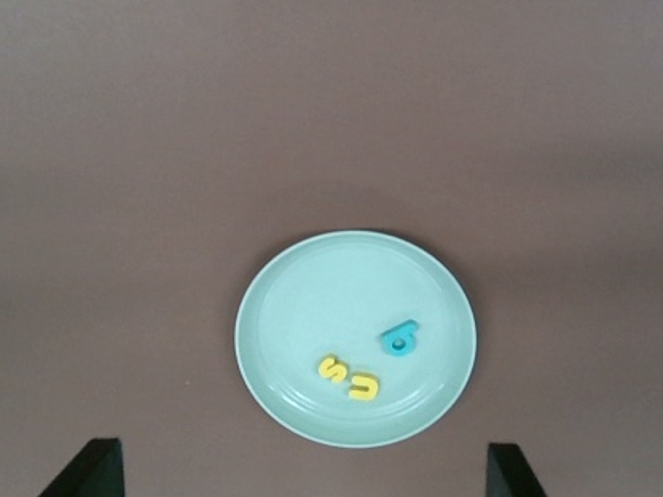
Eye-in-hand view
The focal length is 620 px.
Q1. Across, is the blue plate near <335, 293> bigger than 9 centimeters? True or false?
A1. true

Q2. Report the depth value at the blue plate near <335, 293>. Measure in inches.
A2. 20.3

